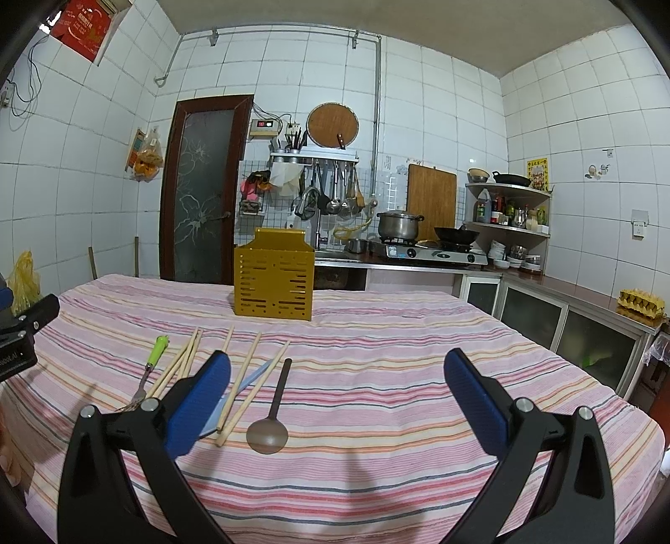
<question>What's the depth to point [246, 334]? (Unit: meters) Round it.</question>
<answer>0.4</answer>
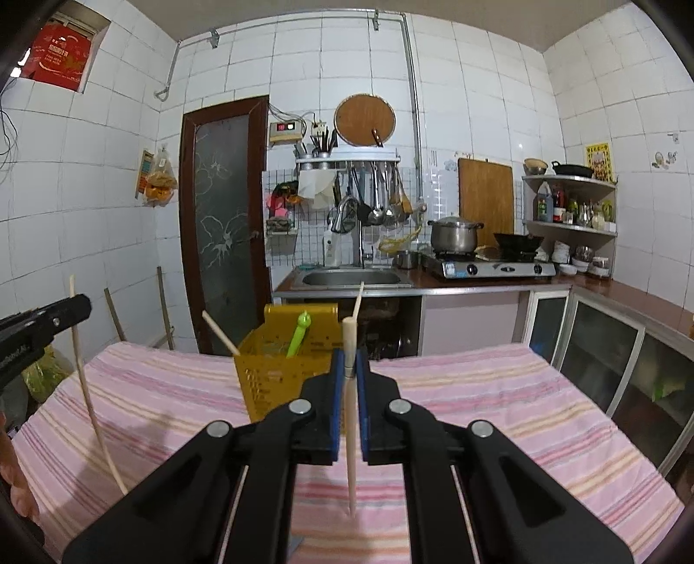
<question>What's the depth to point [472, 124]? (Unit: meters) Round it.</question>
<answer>1.4</answer>
